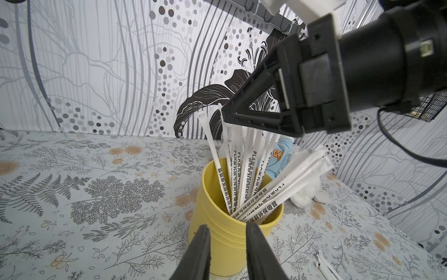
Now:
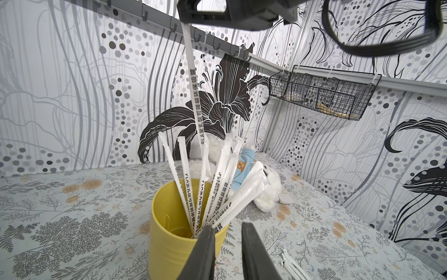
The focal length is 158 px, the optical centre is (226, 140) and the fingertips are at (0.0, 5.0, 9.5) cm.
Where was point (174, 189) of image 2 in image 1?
[214, 168]
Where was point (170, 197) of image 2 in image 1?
[211, 176]
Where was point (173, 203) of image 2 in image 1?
[214, 181]
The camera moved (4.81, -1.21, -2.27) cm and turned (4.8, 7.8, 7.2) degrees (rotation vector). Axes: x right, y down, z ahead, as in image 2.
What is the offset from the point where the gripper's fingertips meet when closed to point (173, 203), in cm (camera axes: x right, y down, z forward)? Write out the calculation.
Match in image 1: (214, 181)
Lens distortion: small
Without the rotation = (214, 181) rotated by (-4.8, -7.8, -7.2) degrees = (198, 199)
Parallax in x = 198 − 173 = 25 px
Pixels from centre = 198 − 226 = -28 px
Depth = (focal length × move right − pixels from centre × move ahead) / parallax = (158 × 4.81 − (-28) × (-2.27)) / 25 = (759.98 − 63.56) / 25 = 696.42 / 25 = 27.9 cm
Right of the camera ≈ -9.3 cm
Down from the camera ≈ 10.3 cm
From the fingertips = (right, down, depth) − fingertips = (-9.3, 10.3, 27.9) − (0.0, 5.0, 9.5) = (-9.3, 5.3, 18.4) cm
Is that point where the fingertips would close? no
